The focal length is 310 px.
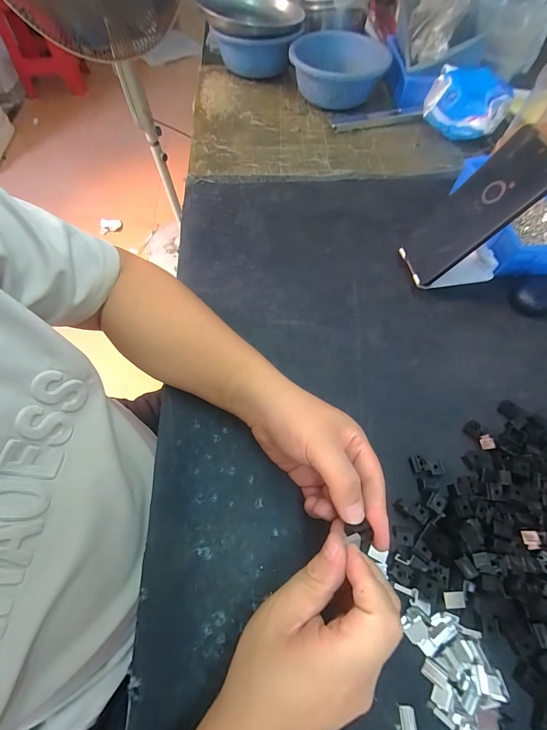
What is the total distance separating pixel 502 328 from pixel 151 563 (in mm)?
479

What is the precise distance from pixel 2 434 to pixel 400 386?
1.210 feet

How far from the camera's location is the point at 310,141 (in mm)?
594

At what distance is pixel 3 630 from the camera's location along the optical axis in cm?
20.9

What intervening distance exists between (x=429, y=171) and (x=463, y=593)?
2.103 ft

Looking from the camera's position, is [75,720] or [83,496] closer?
[83,496]

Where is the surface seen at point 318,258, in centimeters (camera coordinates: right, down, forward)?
(6.5, -15.4, 44.1)

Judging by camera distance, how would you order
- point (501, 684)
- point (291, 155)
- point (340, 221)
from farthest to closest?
point (291, 155) > point (340, 221) > point (501, 684)

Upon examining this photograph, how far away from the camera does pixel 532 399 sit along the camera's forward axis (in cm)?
35.2

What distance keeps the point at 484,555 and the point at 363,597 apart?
14.9cm

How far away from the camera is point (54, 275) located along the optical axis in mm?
254

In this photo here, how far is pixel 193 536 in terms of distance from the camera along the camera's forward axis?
0.281 meters

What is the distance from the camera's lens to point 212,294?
40.6 cm

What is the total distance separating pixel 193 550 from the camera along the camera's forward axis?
27.5cm

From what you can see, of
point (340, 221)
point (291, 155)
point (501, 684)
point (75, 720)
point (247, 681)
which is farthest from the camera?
point (291, 155)

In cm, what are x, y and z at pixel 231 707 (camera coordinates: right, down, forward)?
(-2.5, 20.2, 18.1)

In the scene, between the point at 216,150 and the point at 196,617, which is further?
the point at 216,150

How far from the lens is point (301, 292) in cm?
41.2

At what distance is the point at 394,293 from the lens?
41.9cm

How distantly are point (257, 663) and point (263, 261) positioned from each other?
0.415m

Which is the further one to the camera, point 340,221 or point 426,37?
point 426,37

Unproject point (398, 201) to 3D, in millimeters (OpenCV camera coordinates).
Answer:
(209, -274, 512)

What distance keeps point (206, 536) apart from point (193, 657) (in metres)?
0.085
